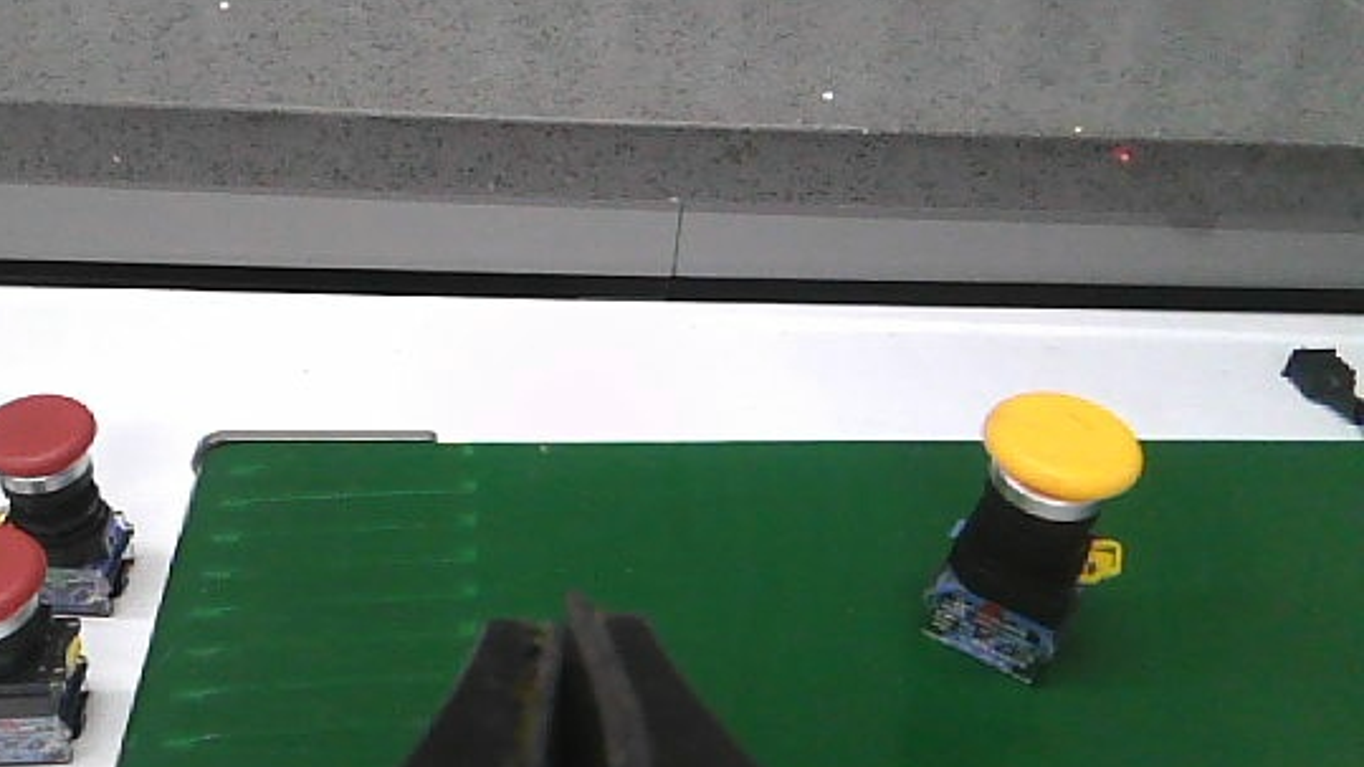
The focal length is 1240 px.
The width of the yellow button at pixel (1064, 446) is 4 cm.
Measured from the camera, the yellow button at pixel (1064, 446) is 33 cm away.
